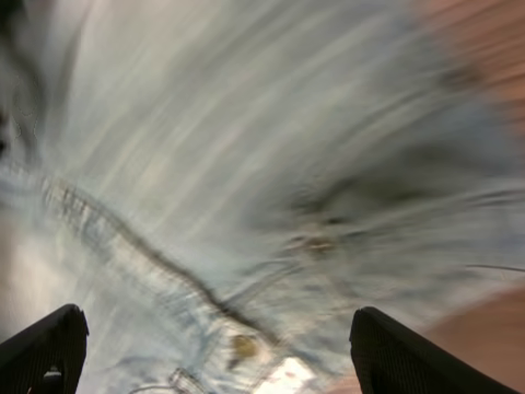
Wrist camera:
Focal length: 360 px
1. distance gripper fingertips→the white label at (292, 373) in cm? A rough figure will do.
18 centimeters.
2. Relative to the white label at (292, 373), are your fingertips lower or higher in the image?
Higher.
